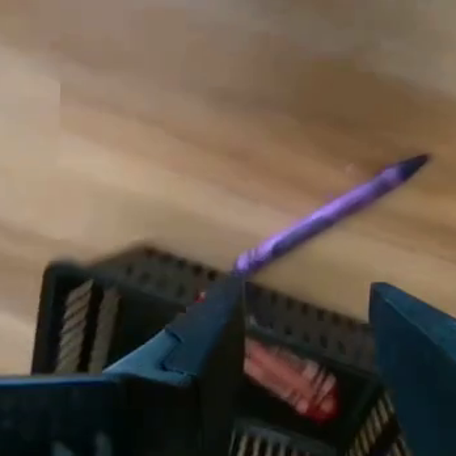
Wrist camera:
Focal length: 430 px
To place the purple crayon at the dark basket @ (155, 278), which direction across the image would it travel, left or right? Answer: left
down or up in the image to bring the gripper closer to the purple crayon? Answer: up
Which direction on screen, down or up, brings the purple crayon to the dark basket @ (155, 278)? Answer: down
